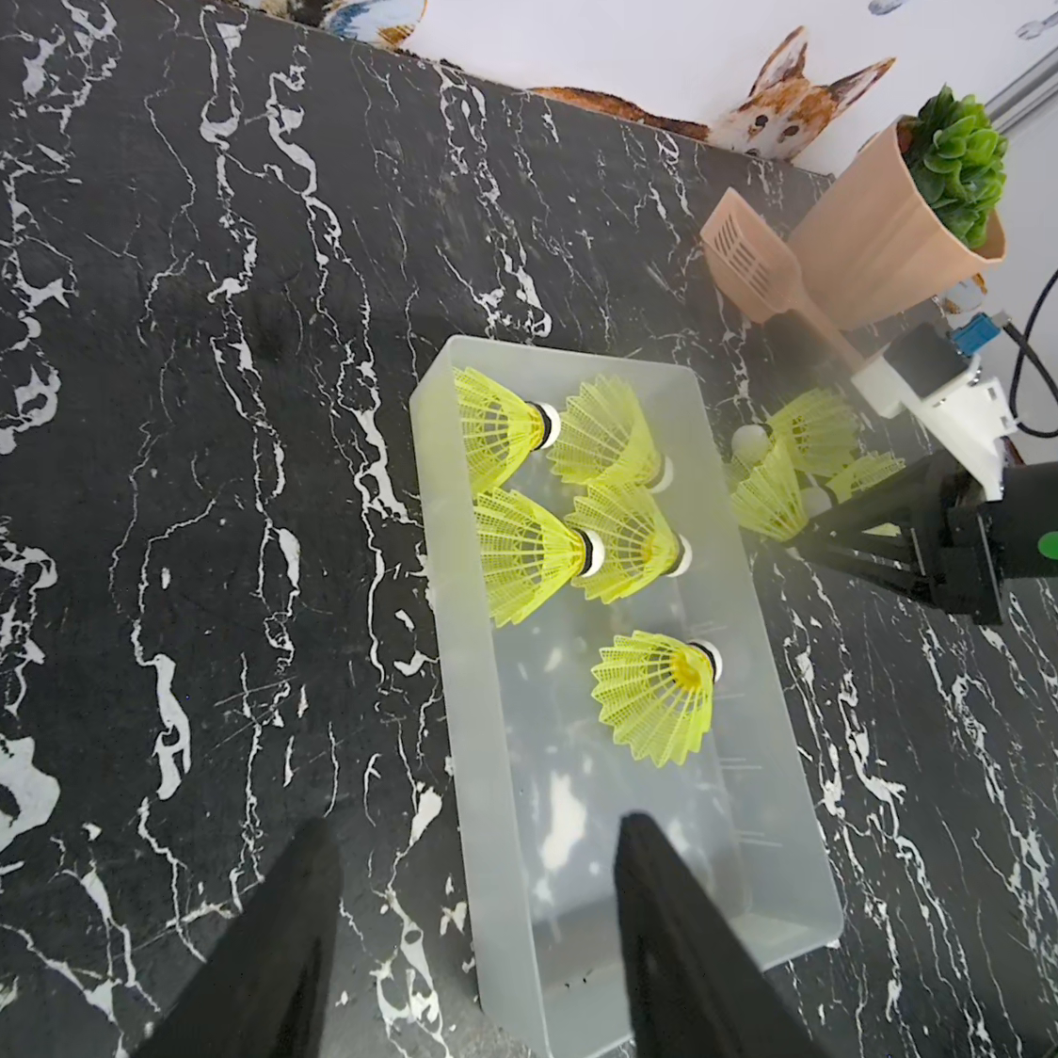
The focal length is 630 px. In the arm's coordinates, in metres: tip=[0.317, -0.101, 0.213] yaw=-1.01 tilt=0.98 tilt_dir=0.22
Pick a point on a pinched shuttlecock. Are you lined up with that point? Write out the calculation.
Pinched shuttlecock: pixel (656, 675)
Going straight down, the gripper lands at: (263, 818)
Gap right in the picture ≈ 0.185 m
Gap up in the picture ≈ 0.062 m
Picture right, in the arm's axes = (cos(yaw), sin(yaw)) = (cos(-1.01), sin(-1.01)) = (0.532, -0.847)
Picture up, in the arm's axes = (-sin(yaw), cos(yaw)) = (0.847, 0.532)
Move = gap right · picture right + gap up · picture up = 0.185 · (0.532, -0.847) + 0.062 · (0.847, 0.532) = (0.151, -0.124) m
New position = tip + move = (0.317, -0.101) + (0.151, -0.124) = (0.468, -0.225) m
Distance to move = √(0.151² + (-0.124)²) = 0.195 m
Lined up (within 0.02 m)? 0.195 ≥ 0.02, so no
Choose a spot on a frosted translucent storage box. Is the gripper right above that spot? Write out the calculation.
Frosted translucent storage box: pixel (549, 784)
Going straight down, the gripper lands at: (263, 818)
Gap right in the picture ≈ 0.136 m
Gap up in the picture ≈ 0.012 m
Picture right, in the arm's axes = (cos(yaw), sin(yaw)) = (cos(-1.01), sin(-1.01)) = (0.532, -0.847)
Picture up, in the arm's axes = (-sin(yaw), cos(yaw)) = (0.847, 0.532)
Move = gap right · picture right + gap up · picture up = 0.136 · (0.532, -0.847) + 0.012 · (0.847, 0.532) = (0.083, -0.109) m
New position = tip + move = (0.317, -0.101) + (0.083, -0.109) = (0.400, -0.210) m
Distance to move = √(0.083² + (-0.109)²) = 0.137 m
Lined up (within 0.02 m)? 0.137 ≥ 0.02, so no
